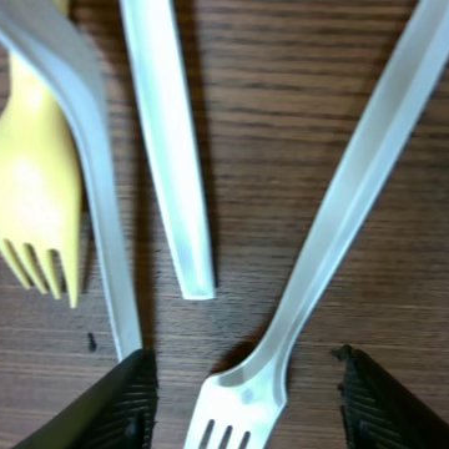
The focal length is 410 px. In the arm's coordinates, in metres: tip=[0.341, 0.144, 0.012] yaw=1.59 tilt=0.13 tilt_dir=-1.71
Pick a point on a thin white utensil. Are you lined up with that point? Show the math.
Thin white utensil: at (183, 200)
Spot straight below the gripper: (259, 309)
Offset right in the picture ≈ -0.018 m
Offset up in the picture ≈ 0.035 m
Picture right, in the arm's axes = (cos(yaw), sin(yaw)) = (cos(1.59), sin(1.59)) = (-0.019, 1.000)
Picture up, in the arm's axes = (-sin(yaw), cos(yaw)) = (-1.000, -0.019)
Move = offset right × picture right + offset up × picture up = -0.018 × (-0.019, 1.000) + 0.035 × (-1.000, -0.019) = (-0.035, -0.019) m
Goal = tip + move = (0.341, 0.144) + (-0.035, -0.019) = (0.306, 0.125) m
Distance to move = √((-0.035)² + (-0.019)²) = 0.040 m
Lined up (within 0.02 m)? 0.040 ≥ 0.02, so no
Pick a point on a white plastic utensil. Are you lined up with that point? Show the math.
White plastic utensil: at (242, 399)
Spot straight below the gripper: (259, 309)
Offset right in the picture ≈ -0.004 m
Offset up in the picture ≈ -0.032 m
Picture right, in the arm's axes = (cos(yaw), sin(yaw)) = (cos(1.59), sin(1.59)) = (-0.019, 1.000)
Picture up, in the arm's axes = (-sin(yaw), cos(yaw)) = (-1.000, -0.019)
Move = offset right × picture right + offset up × picture up = -0.004 × (-0.019, 1.000) + (-0.032) × (-1.000, -0.019) = (0.032, -0.003) m
Goal = tip + move = (0.341, 0.144) + (0.032, -0.003) = (0.373, 0.141) m
Distance to move = √(0.032² + (-0.003)²) = 0.032 m
Lined up (within 0.02 m)? 0.032 ≥ 0.02, so no
